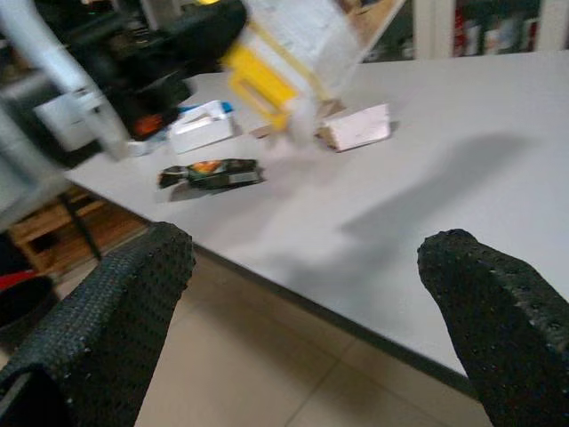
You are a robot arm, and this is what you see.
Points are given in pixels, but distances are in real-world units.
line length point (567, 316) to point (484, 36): 126 cm.
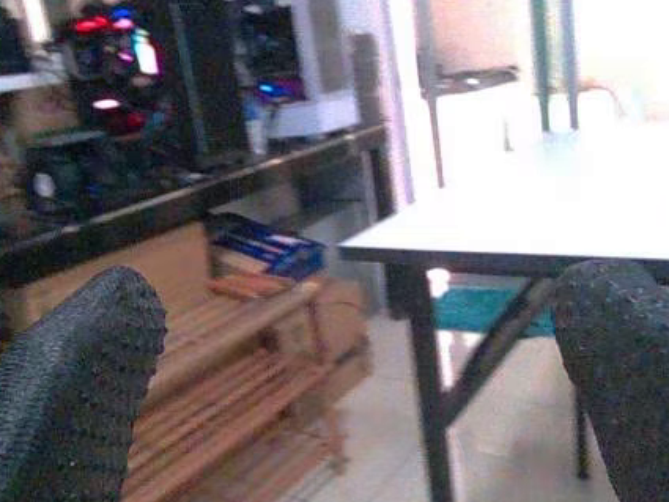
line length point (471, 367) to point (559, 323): 74 cm.
